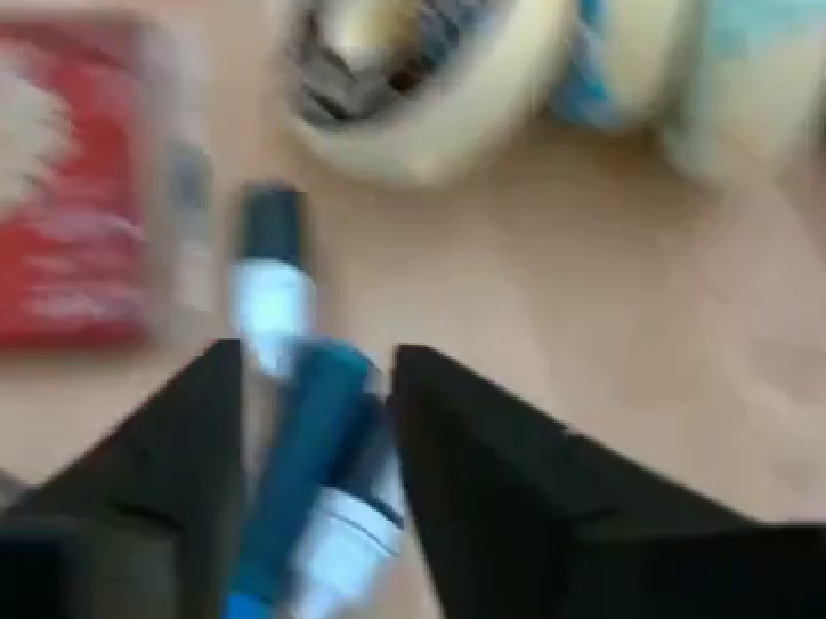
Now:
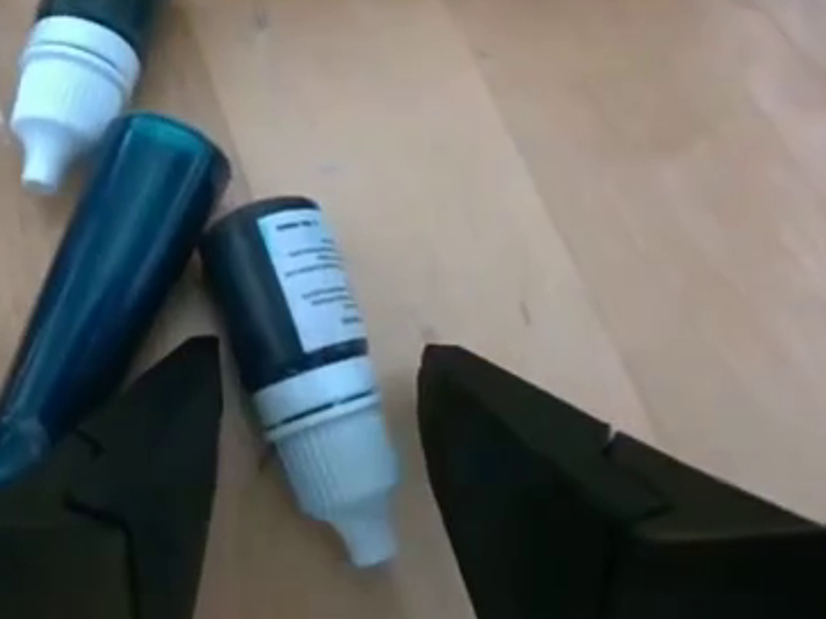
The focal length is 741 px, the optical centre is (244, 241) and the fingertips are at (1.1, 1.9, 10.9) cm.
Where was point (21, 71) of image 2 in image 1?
[239, 291]
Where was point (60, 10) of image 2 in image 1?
[263, 255]
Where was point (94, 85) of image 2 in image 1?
[297, 309]
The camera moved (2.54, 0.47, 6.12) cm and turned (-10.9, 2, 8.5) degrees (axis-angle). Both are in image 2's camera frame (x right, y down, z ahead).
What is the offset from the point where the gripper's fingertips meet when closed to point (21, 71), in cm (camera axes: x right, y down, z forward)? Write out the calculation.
In image 1: (239, 291)
Lens distortion: small
With the camera's turn undone = (239, 291) rotated by (10.9, -2, -8.5) degrees = (210, 152)
Parallax in x = 210 - 21 = 189 px
Pixels from centre = 210 - 244 = -34 px
Depth = (focal length × move right - pixels from centre × move ahead) / parallax = (741 × 2.54 - (-34) × 6.12) / 189 = (1882.14 - (-208.08)) / 189 = 2090.22 / 189 = 11.1 cm
Right of the camera = (x - centre x) × depth / focal length = (21 - 244) × 11.1 / 741 = -3.3 cm
Down from the camera = (y - centre y) × depth / focal length = (71 - 241) × 11.1 / 741 = -2.5 cm
From the fingertips = (right, down, depth) - fingertips = (-3.3, -2.5, 11.1) - (1.1, 1.9, 10.9) = (-4.4, -4.4, 0.2) cm
Would closing now pinch that exact spot? no
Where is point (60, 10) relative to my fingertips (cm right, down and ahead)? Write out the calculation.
In image 1: (263, 255)
Lens distortion: small
With the camera's turn undone = (263, 255) rotated by (10.9, -2, -8.5) degrees = (229, 112)
Parallax in x = 229 - 60 = 169 px
Pixels from centre = 229 - 244 = -15 px
Depth = (focal length × move right - pixels from centre × move ahead) / parallax = (741 × 2.54 - (-15) × 6.12) / 169 = (1882.14 - (-91.8)) / 169 = 1973.94 / 169 = 11.7 cm
Right of the camera = (x - centre x) × depth / focal length = (60 - 244) × 11.7 / 741 = -2.9 cm
Down from the camera = (y - centre y) × depth / focal length = (10 - 241) × 11.7 / 741 = -3.6 cm
From the fingertips = (right, down, depth) - fingertips = (-2.9, -3.6, 11.7) - (1.1, 1.9, 10.9) = (-4.0, -5.5, 0.8) cm
Would closing now pinch that exact spot? no
